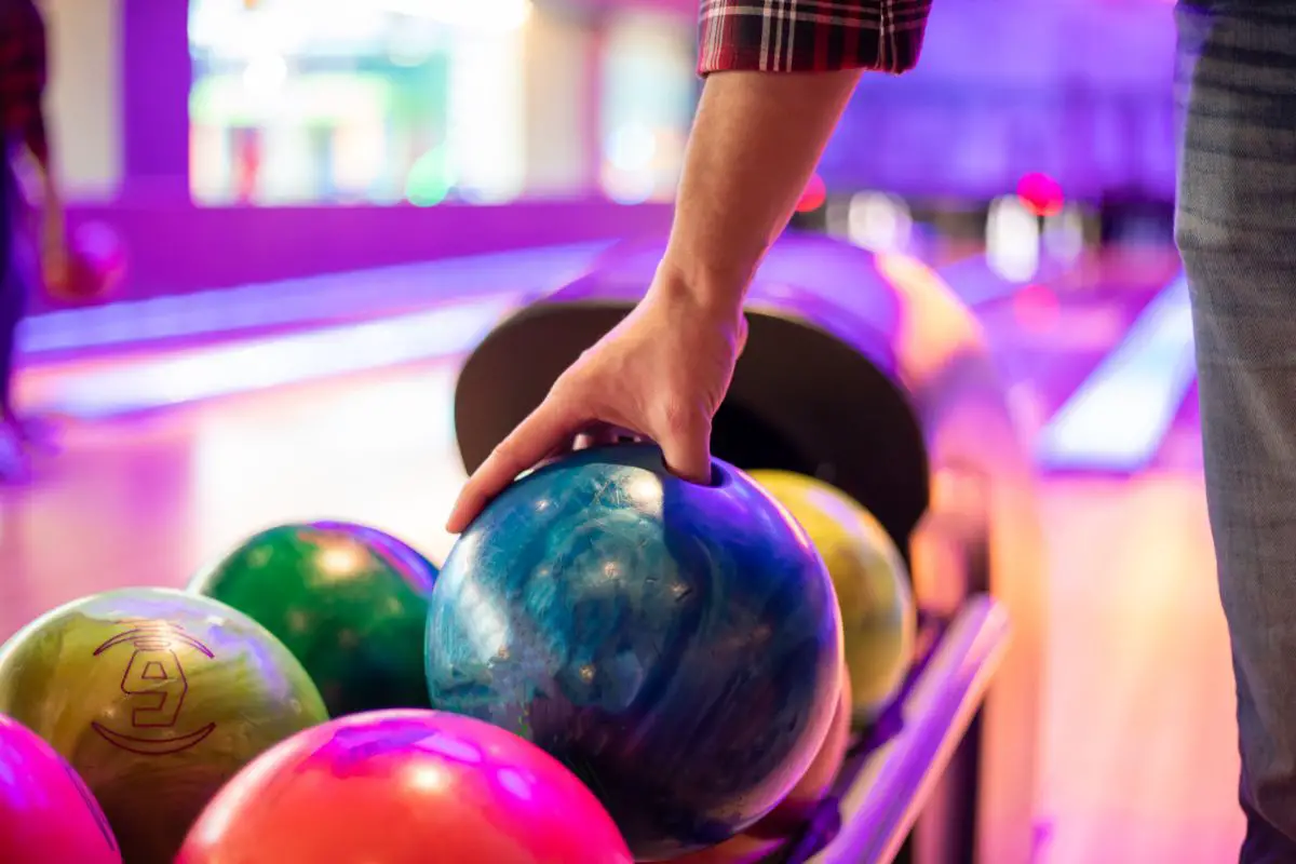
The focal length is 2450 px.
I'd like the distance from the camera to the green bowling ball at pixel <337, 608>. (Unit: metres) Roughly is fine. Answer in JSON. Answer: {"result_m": 2.0}
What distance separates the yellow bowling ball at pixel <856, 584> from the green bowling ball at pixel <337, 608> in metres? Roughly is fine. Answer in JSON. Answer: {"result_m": 0.5}
